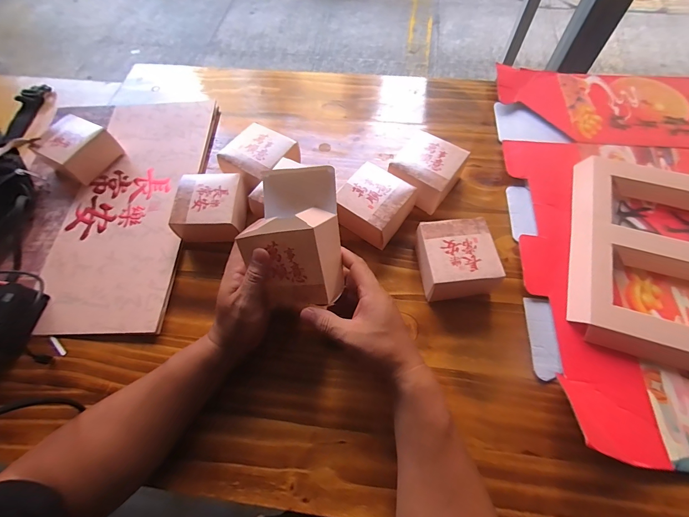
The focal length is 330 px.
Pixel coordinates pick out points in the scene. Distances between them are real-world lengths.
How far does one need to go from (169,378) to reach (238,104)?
1.649 feet

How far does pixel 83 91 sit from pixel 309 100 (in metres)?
0.451

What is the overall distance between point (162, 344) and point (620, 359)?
0.555 m

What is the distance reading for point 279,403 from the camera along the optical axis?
1.271 ft

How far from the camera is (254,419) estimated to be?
0.379 m

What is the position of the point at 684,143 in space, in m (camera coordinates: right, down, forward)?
(0.546, -0.184, 0.537)

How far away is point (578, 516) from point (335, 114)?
25.36 inches

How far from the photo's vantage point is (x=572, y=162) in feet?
1.711

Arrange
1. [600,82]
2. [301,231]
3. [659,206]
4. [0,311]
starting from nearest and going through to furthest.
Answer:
1. [301,231]
2. [0,311]
3. [659,206]
4. [600,82]

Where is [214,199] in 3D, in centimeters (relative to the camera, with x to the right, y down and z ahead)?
(-17.8, -8.0, 45.8)

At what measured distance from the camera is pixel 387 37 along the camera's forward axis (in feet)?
6.940

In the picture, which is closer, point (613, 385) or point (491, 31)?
point (613, 385)

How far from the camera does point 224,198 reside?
0.459 m

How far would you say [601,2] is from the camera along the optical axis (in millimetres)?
790

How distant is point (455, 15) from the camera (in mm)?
2256

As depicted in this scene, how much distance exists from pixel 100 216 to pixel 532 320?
0.641 metres

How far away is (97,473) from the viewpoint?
12.14 inches

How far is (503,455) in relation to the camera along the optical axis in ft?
1.168

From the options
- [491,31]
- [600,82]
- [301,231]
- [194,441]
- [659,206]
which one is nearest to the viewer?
[301,231]

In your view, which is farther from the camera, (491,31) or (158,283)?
(491,31)

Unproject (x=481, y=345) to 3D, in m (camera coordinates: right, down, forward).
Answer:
(0.168, 0.107, 0.411)

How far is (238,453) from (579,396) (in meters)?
0.375

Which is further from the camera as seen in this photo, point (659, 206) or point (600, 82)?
point (600, 82)
